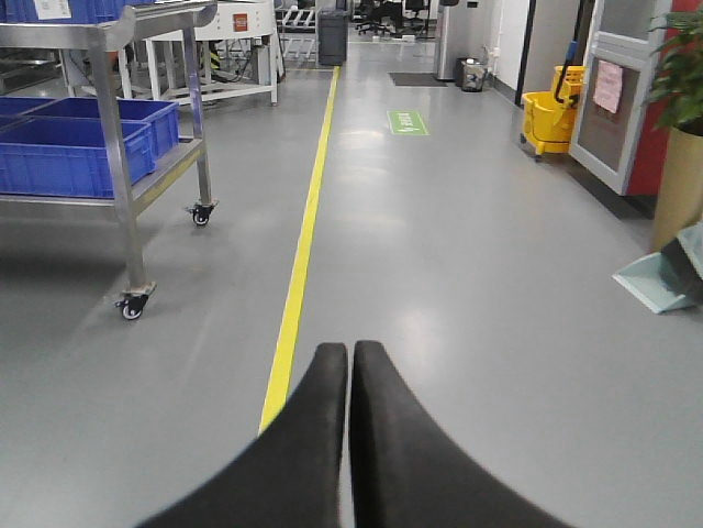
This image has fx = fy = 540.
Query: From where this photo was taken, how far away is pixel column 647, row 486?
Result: Roughly 124.5cm.
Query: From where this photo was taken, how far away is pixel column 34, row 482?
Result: Roughly 120.2cm.
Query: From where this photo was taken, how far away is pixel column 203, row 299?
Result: Roughly 187.5cm.
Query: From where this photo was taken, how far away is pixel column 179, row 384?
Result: Roughly 149.6cm.
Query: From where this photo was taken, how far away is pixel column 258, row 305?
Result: Roughly 186.1cm.
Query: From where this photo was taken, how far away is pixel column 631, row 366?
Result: Roughly 163.1cm.
